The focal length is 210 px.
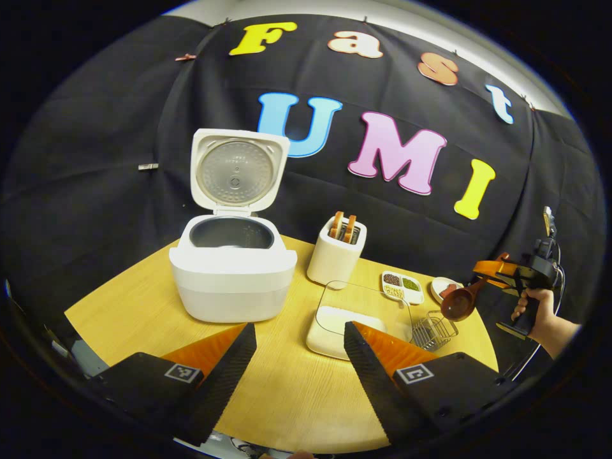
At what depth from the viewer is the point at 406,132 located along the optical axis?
0.619 meters

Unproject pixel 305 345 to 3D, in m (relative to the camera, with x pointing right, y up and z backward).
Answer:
(0.001, -0.277, -0.364)

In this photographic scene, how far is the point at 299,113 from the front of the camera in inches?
26.76

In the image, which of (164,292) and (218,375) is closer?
(218,375)

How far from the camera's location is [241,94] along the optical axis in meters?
0.657

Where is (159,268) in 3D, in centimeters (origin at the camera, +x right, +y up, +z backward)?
(-41.8, -12.6, -46.5)

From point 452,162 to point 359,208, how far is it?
0.455 metres

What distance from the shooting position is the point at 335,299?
0.525 m

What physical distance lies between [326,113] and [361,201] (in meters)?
0.414

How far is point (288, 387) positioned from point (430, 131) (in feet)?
3.163

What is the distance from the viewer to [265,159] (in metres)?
0.483

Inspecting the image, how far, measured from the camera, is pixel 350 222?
0.536 metres

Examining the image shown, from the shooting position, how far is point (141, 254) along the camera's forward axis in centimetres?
78.3

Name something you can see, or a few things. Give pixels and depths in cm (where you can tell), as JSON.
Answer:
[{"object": "bench", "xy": [284, 396]}, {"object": "small wire basket", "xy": [433, 331]}, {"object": "rice cooker", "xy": [233, 274], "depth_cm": 28.9}, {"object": "white chopstick holder", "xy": [335, 254], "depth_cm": 51.5}, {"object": "clear-lidded tray", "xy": [360, 312]}]

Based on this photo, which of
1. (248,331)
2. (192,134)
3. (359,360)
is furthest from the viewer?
(192,134)

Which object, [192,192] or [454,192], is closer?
[192,192]

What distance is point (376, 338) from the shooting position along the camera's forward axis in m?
0.113

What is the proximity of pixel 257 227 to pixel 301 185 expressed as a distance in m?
0.333
